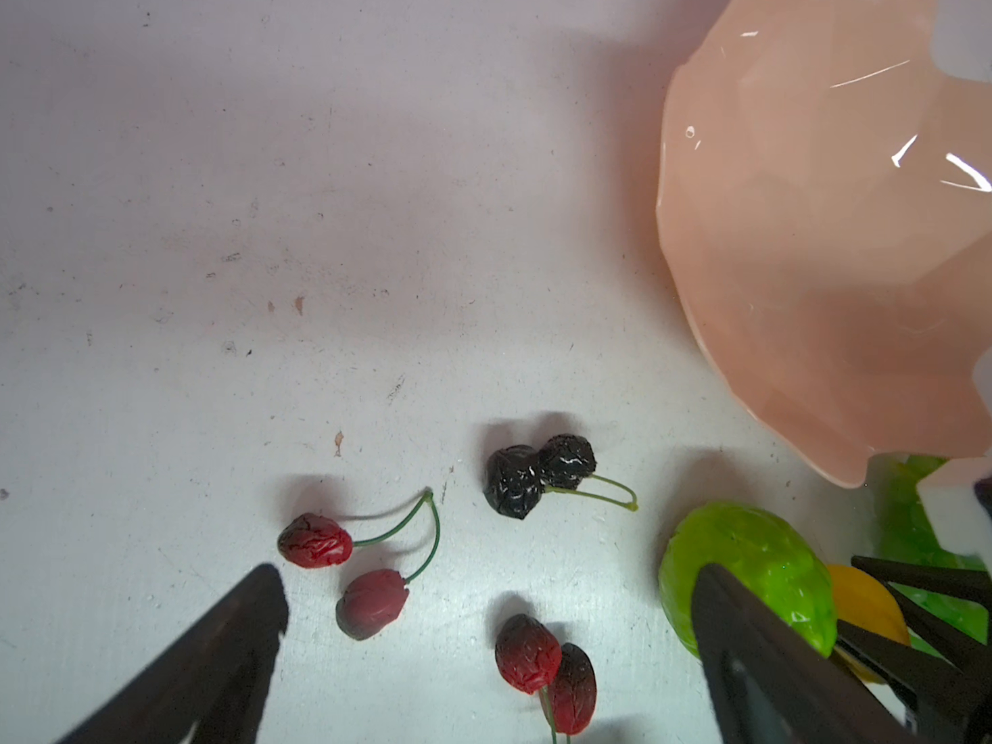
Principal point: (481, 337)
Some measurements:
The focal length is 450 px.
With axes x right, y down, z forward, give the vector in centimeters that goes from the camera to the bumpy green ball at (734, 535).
(12.0, 9.0, 21.9)

